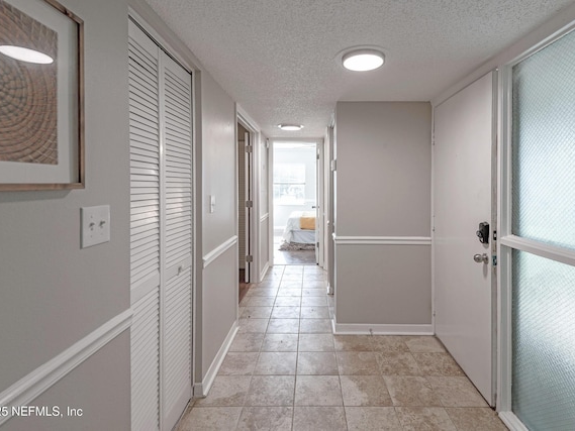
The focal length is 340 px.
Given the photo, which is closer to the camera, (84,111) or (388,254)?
(84,111)

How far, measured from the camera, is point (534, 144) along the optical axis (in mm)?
1687

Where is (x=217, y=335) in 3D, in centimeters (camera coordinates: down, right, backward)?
(87, -50, -249)

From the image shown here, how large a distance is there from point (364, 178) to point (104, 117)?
2.22 metres

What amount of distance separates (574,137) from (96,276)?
74.7 inches

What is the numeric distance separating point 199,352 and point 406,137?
2314mm

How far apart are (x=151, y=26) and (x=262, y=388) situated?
6.89 ft

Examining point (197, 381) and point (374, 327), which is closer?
point (197, 381)

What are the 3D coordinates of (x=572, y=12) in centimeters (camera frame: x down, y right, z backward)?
(-83, 117, -138)

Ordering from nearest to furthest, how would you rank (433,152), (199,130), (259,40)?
(259,40) < (199,130) < (433,152)

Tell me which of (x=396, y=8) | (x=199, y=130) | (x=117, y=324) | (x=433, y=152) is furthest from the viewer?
(x=433, y=152)

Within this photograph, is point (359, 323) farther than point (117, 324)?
Yes

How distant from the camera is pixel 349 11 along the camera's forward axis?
1.46m

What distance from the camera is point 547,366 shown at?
161 centimetres

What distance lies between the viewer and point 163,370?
66.5 inches

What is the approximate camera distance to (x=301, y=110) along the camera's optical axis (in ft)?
10.8

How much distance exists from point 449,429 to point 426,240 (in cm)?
148

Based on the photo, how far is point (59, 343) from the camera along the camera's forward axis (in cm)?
91

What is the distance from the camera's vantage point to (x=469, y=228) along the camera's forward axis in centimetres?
223

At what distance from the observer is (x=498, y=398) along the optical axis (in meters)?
1.93

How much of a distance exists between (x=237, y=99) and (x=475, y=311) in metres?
2.41

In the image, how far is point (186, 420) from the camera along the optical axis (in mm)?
1906

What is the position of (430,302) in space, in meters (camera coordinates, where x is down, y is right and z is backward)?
(0.75, 1.25, -2.94)
